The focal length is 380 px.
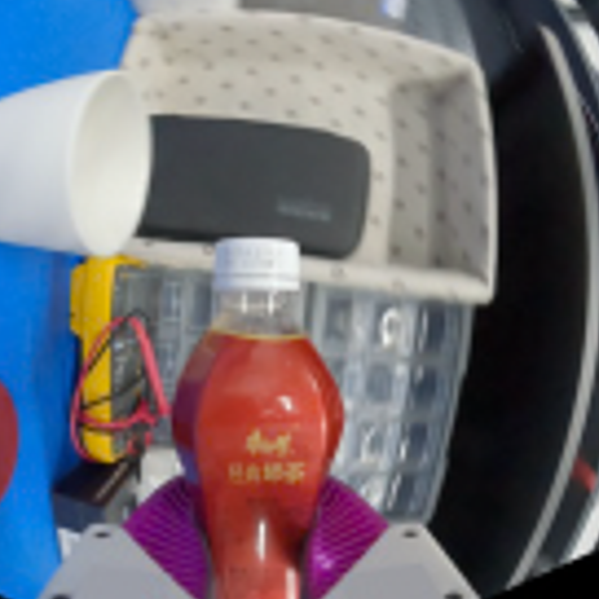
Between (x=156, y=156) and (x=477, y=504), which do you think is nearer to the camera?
(x=156, y=156)

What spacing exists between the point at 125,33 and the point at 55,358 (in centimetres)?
30.6

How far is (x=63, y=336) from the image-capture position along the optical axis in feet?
0.853

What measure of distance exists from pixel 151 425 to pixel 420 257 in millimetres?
313

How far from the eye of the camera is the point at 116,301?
289 mm

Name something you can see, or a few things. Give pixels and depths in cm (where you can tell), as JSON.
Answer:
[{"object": "beige mesh basket", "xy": [416, 187]}, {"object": "clear ridged plastic container", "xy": [372, 389]}, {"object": "white paper cup", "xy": [55, 160], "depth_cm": 10.8}, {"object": "red bottle", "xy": [253, 455]}]

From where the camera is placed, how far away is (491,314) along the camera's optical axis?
0.457 metres

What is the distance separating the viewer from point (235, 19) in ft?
0.951

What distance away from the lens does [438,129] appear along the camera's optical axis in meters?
0.382

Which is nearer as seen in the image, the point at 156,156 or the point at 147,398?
the point at 156,156

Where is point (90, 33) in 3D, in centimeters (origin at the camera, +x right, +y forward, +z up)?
(-15.3, 21.0, 21.3)

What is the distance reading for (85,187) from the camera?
177 millimetres

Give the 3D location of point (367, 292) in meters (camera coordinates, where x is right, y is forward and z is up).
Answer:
(0.070, 0.392, 0.007)

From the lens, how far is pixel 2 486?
16.4cm

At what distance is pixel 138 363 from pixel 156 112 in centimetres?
26.1

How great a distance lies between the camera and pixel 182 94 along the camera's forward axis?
36.5cm

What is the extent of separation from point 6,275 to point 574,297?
1.475 feet

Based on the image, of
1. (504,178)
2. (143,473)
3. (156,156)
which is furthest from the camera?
(504,178)
